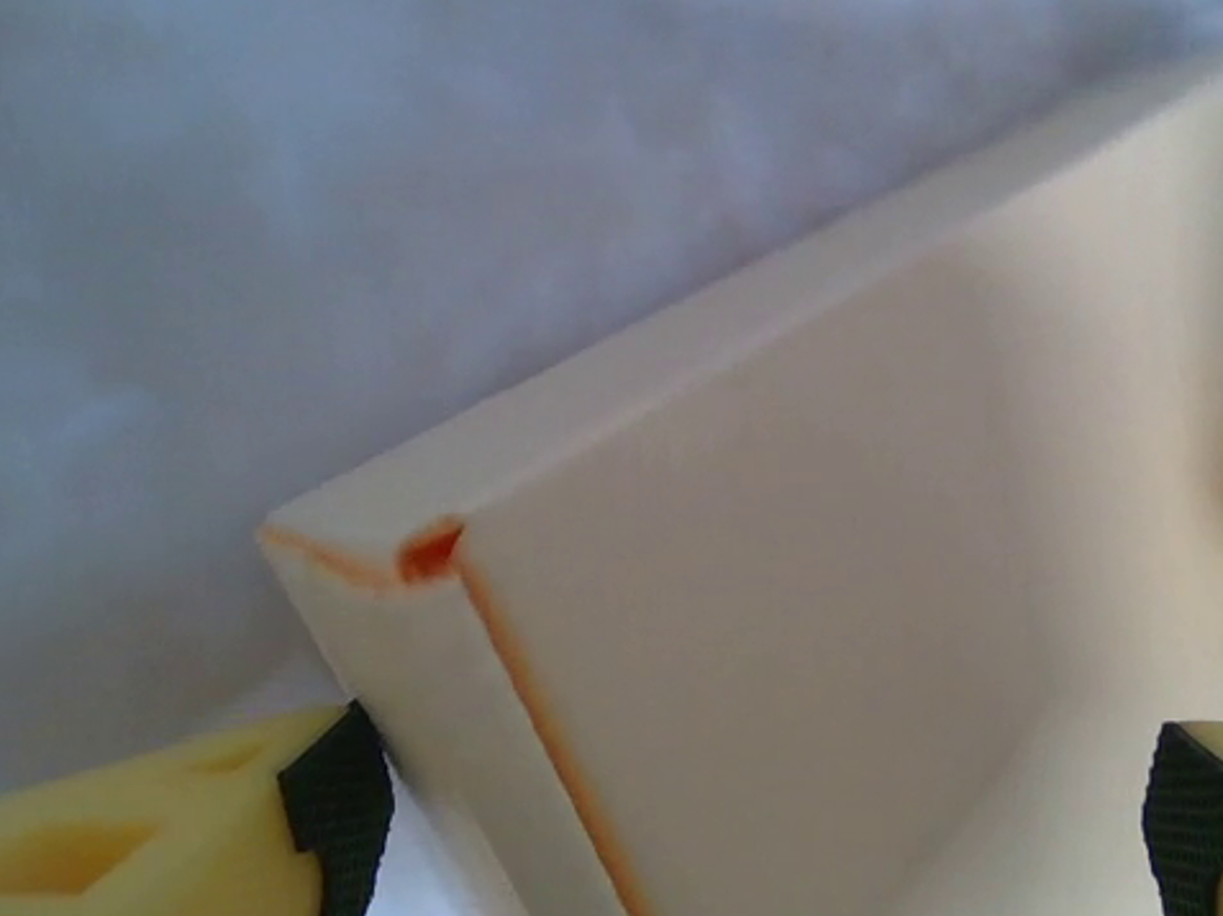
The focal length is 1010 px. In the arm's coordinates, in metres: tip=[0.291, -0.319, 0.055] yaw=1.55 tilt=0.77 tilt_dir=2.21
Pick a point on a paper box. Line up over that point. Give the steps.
Paper box: at (788, 622)
Where the gripper would land: (771, 766)
Offset right in the image ≈ 0.000 m
Offset up in the image ≈ 0.015 m
Image right, in the arm's axes = (cos(yaw), sin(yaw)) = (cos(1.55), sin(1.55)) = (0.021, 1.000)
Image up, in the arm's axes = (-sin(yaw), cos(yaw)) = (-1.000, 0.021)
Move = offset right × image right + offset up × image up = 0.000 × (0.021, 1.000) + 0.015 × (-1.000, 0.021) = (-0.015, 0.000) m
Target = tip + move = (0.291, -0.319) + (-0.015, 0.000) = (0.276, -0.319) m
Distance to move = √((-0.015)² + 0.000²) = 0.015 m
Lined up before the move (within 0.02 m)? 0.015 < 0.02, so yes
